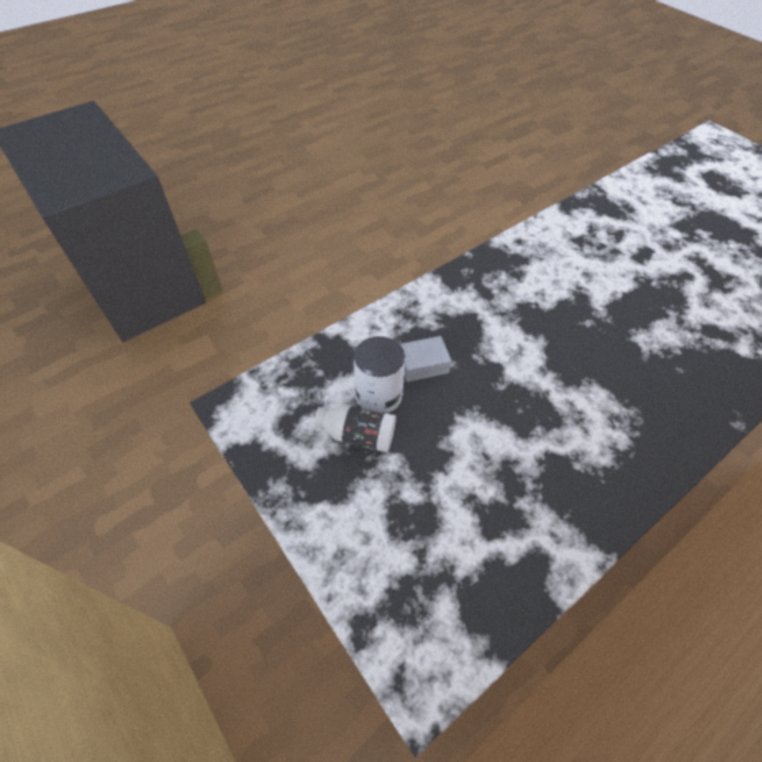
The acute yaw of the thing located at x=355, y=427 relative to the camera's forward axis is 77°.
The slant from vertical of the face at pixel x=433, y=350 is 90°.
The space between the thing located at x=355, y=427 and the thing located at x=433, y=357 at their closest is 8.7 cm.
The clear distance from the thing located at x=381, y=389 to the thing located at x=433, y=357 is 1.6 cm.
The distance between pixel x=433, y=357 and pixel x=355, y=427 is 18.6 cm.
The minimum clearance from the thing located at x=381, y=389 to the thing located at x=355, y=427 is 1.2 cm.
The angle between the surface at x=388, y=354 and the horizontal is 0°.
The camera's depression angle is 56°.
